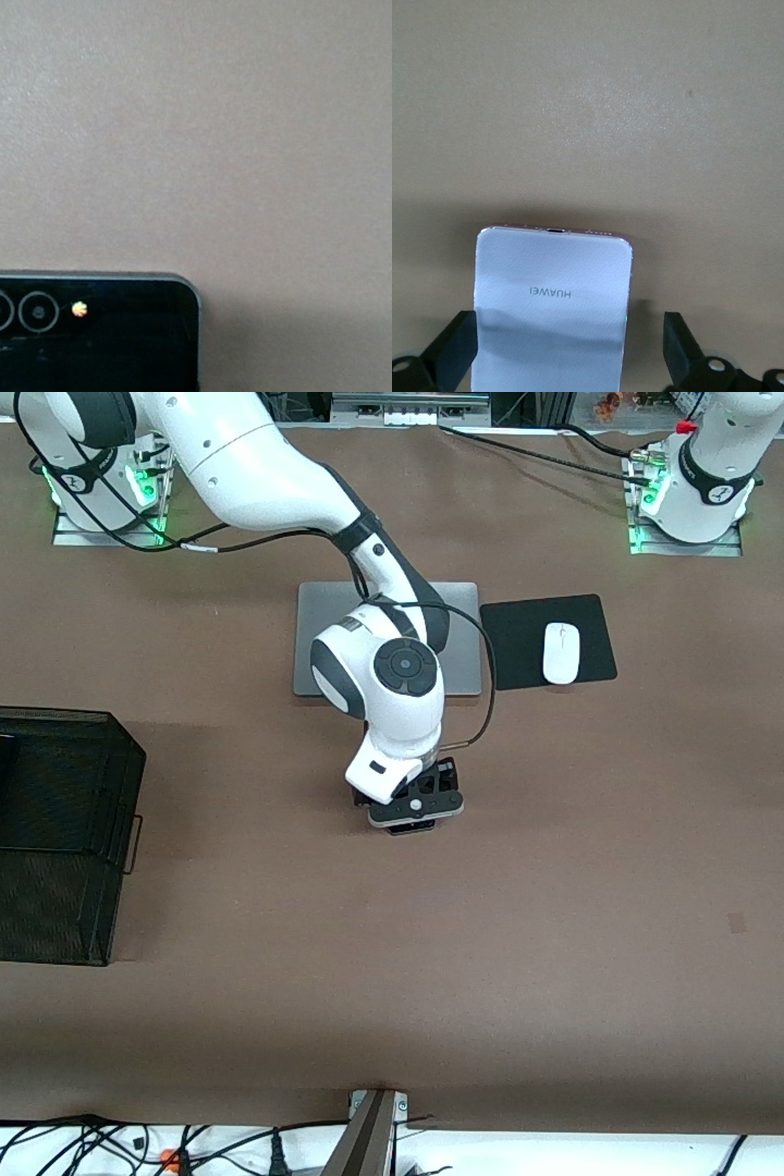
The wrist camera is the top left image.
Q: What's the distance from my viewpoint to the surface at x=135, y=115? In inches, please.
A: Approximately 7in
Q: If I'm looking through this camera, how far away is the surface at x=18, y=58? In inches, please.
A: Approximately 7in
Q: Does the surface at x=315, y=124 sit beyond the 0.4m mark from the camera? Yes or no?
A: No
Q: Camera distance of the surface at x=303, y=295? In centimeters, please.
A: Approximately 18cm
